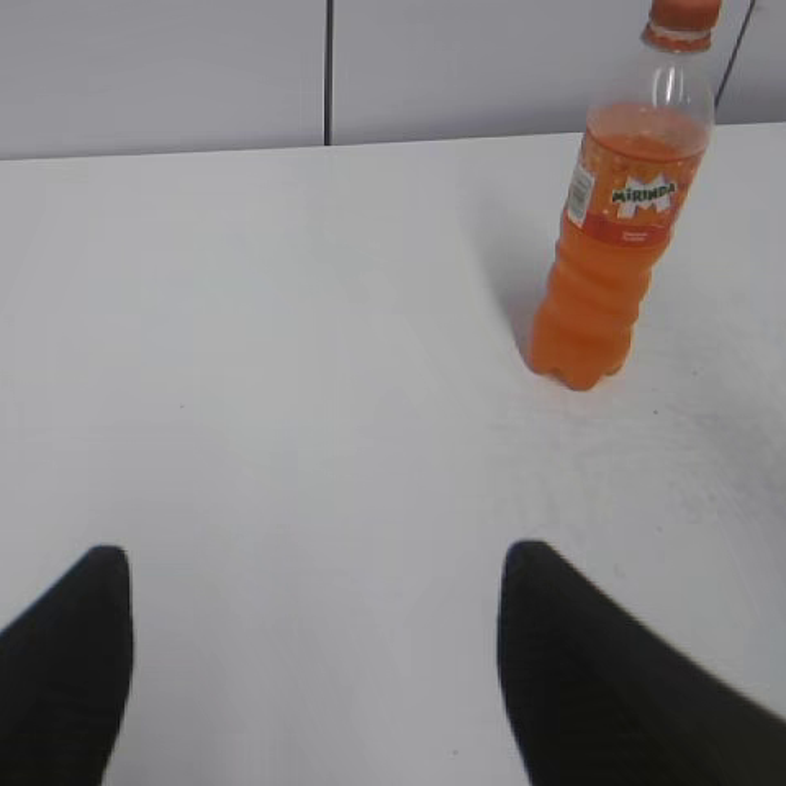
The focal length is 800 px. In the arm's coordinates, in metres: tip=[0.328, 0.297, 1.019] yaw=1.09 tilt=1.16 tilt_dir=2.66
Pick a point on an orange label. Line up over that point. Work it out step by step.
Orange label: at (623, 197)
Where the gripper would land: below the image
Gap right in the image ≈ 0.165 m
Gap up in the image ≈ 0.302 m
Image right, in the arm's axes = (cos(yaw), sin(yaw)) = (cos(1.09), sin(1.09)) = (0.462, 0.887)
Image up, in the arm's axes = (-sin(yaw), cos(yaw)) = (-0.887, 0.462)
Move = gap right × image right + gap up × image up = 0.165 × (0.462, 0.887) + 0.302 × (-0.887, 0.462) = (-0.192, 0.286) m
Goal = tip + move = (0.328, 0.297) + (-0.192, 0.286) = (0.136, 0.583) m
Length of the move = √((-0.192)² + 0.286²) = 0.344 m
Lined up before the move (within 0.02 m)? 0.344 ≥ 0.02, so no
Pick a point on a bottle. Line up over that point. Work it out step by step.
Bottle: at (649, 126)
Where the gripper would land: below the image
Gap right in the image ≈ 0.170 m
Gap up in the image ≈ 0.308 m
Image right, in the arm's axes = (cos(yaw), sin(yaw)) = (cos(1.09), sin(1.09)) = (0.462, 0.887)
Image up, in the arm's axes = (-sin(yaw), cos(yaw)) = (-0.887, 0.462)
Move = gap right × image right + gap up × image up = 0.170 × (0.462, 0.887) + 0.308 × (-0.887, 0.462) = (-0.195, 0.293) m
Goal = tip + move = (0.328, 0.297) + (-0.195, 0.293) = (0.133, 0.590) m
Length of the move = √((-0.195)² + 0.293²) = 0.352 m
Lined up before the move (within 0.02 m)? 0.352 ≥ 0.02, so no
